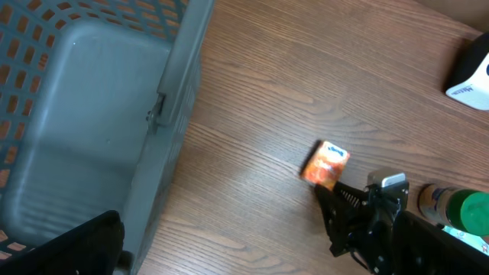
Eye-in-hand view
Query: For the round lid to stay on its side of the gripper but get farther away, must it move right or left in the camera's view?
Result: right
Query: From the camera's view, does the round lid add to the count of things on the gripper's left side?
Result: no
